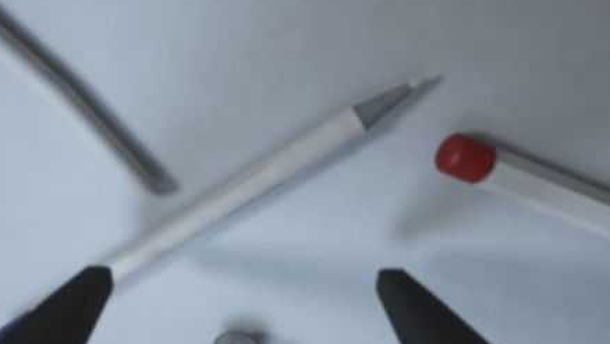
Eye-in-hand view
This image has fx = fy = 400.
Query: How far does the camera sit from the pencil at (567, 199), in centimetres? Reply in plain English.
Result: From the viewpoint of this photo, the pencil at (567, 199) is 10.7 cm away.
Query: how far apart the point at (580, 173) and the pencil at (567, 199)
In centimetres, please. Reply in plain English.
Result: Between the point at (580, 173) and the pencil at (567, 199), the distance is 1.4 cm.
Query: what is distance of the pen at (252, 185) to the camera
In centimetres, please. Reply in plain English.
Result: The pen at (252, 185) lies at roughly 10.0 cm from the camera.
